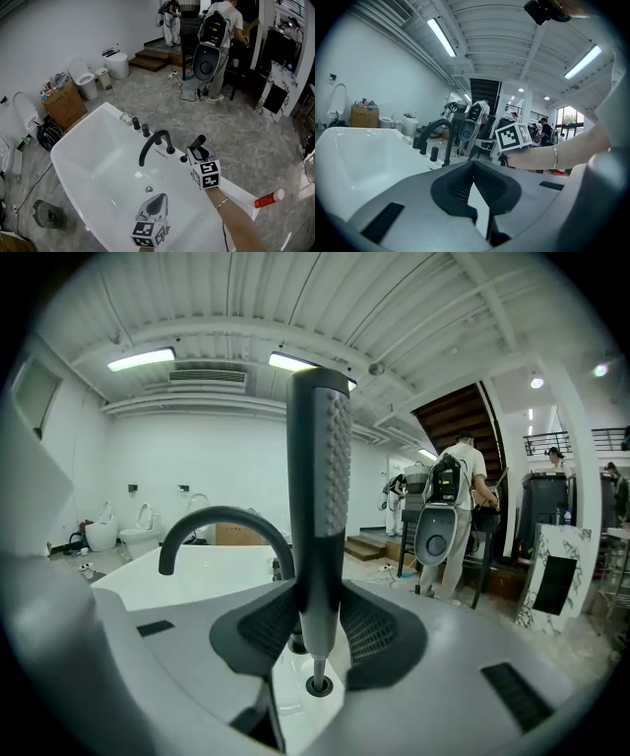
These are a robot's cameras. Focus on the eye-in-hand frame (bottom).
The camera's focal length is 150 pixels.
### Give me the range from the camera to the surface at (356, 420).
372.9 cm.

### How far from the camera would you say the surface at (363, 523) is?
418.6 cm.

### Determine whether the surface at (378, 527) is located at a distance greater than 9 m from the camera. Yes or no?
No.

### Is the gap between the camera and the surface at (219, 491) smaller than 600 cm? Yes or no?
Yes.

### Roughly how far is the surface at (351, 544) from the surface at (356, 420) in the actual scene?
331.1 cm.

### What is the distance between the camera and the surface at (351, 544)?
346.4 cm.

